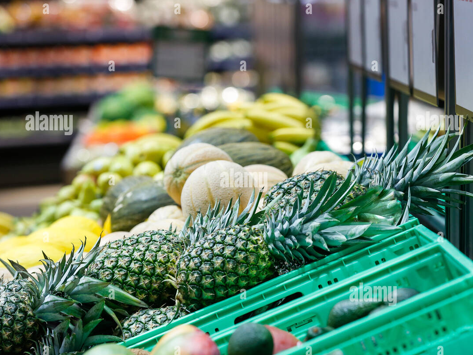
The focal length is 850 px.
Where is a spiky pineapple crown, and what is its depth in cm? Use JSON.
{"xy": [69, 287], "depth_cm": 118.3}
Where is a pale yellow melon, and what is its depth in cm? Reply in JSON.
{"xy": [216, 187], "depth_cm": 141.4}
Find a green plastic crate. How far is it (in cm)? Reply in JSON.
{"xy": [289, 286], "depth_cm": 115.9}
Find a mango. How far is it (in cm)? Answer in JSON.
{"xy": [184, 352], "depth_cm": 99.2}
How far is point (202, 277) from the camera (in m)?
1.160
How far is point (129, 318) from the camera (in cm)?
122.2
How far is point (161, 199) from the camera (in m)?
1.623
